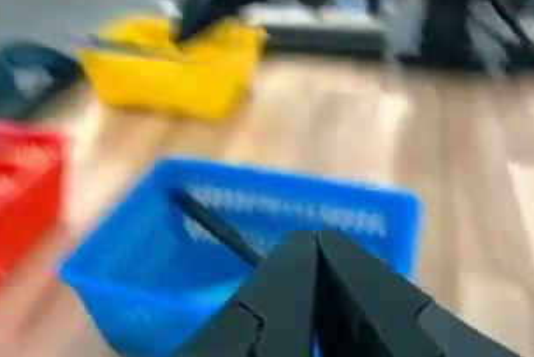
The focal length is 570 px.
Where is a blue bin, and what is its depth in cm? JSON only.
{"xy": [151, 273], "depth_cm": 32.0}
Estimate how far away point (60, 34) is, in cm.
338.7
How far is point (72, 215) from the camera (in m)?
0.386
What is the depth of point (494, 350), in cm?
6.1
